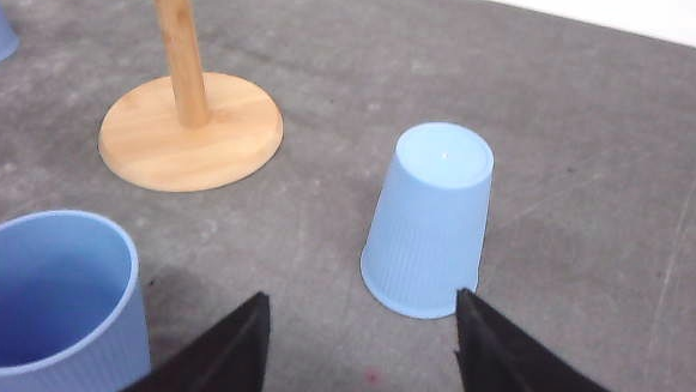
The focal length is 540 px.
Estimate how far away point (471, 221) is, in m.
0.313
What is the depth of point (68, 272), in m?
0.280
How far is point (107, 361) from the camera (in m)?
0.237
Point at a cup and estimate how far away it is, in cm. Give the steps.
Pixel: (422, 249)
Endpoints: (412, 317), (440, 122)
Span in pixels = √((440 - 412)² + (317 - 122)²) = 197 px
Real span ≈ 12.7 cm
Depth = focal length · real span / span in pixels = 540 · 12.7 / 197 = 34.8 cm
